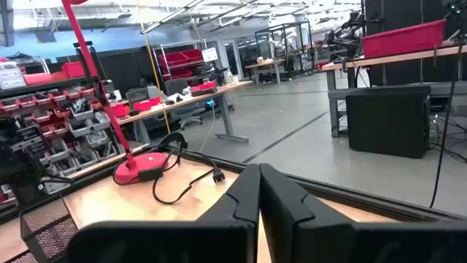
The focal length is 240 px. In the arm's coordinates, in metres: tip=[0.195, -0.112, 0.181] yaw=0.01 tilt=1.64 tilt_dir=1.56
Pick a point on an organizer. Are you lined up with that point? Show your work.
Organizer: at (49, 229)
Where the gripper would land if lowered vertically: below the image
Error right in the image ≈ -0.283 m
Error up in the image ≈ 0.159 m
Image right, in the arm's axes = (cos(yaw), sin(yaw)) = (cos(0.01), sin(0.01)) = (1.000, 0.010)
Image up, in the arm's axes = (-sin(yaw), cos(yaw)) = (-0.010, 1.000)
Move = error right × image right + error up × image up = -0.283 × (1.000, 0.010) + 0.159 × (-0.010, 1.000) = (-0.285, 0.156) m
Target = tip + move = (0.195, -0.112) + (-0.285, 0.156) = (-0.090, 0.044) m
Distance to move = √((-0.285)² + 0.156²) = 0.325 m
Lined up (within 0.02 m)? 0.325 ≥ 0.02, so no
